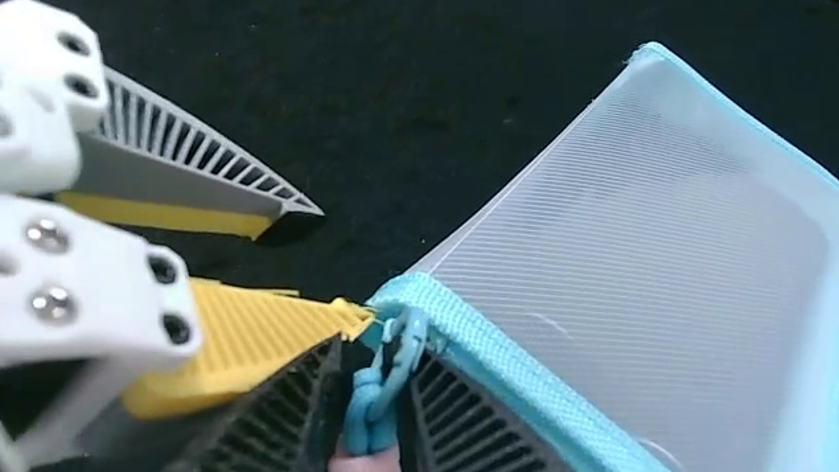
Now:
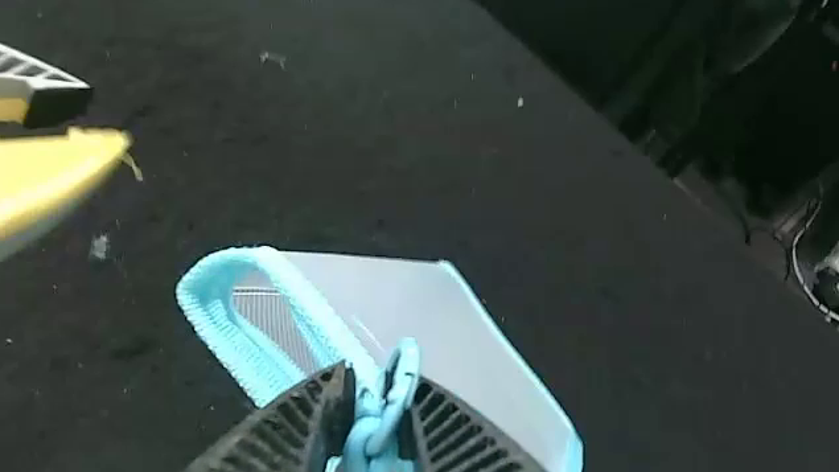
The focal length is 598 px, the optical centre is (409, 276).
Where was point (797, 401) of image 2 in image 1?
out of view
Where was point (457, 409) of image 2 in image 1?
on the gripper
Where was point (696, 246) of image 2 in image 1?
out of view
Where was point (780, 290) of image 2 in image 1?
out of view
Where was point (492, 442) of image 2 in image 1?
on the gripper
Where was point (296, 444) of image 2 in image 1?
on the gripper
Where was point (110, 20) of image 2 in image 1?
out of view
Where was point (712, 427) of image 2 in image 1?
out of view
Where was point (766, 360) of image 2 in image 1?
out of view
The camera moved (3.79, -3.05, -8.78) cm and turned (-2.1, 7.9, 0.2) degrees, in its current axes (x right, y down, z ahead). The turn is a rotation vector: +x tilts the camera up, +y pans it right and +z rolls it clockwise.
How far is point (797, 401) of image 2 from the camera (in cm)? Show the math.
Match in image 1: out of view, so can't triangulate
Estimated depth ≈ 38.7 cm
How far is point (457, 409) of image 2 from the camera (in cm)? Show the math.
Match in image 1: it moves with the camera, so can't triangulate
Estimated depth ≈ 11.5 cm
